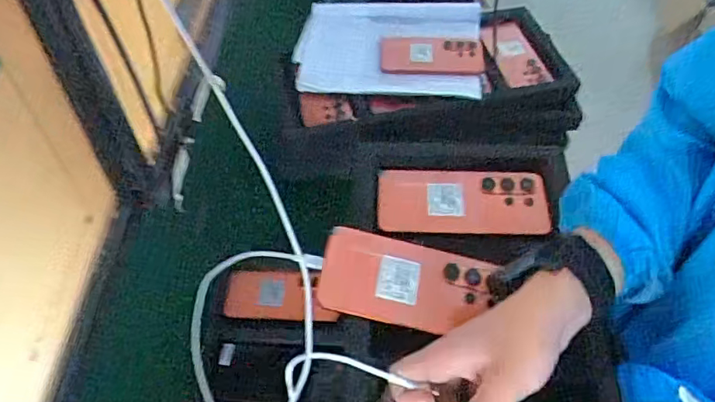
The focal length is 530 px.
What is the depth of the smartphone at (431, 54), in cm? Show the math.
Opposite edges: (380, 55), (483, 57)
Real span parallel to the image plane ~ 17.1 cm
Apparent span = sqrt((483 - 380)**2 + (57 - 55)**2) = 103 px
Distance from the camera = focal length * real span / apparent span = 530 * 17.1 / 103 = 88.0 cm
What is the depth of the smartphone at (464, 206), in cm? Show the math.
Opposite edges: (377, 200), (548, 204)
Real span parallel to the image plane ~ 17.5 cm
Apparent span = sqrt((548 - 377)**2 + (204 - 200)**2) = 171 px
Distance from the camera = focal length * real span / apparent span = 530 * 17.5 / 171 = 54.2 cm
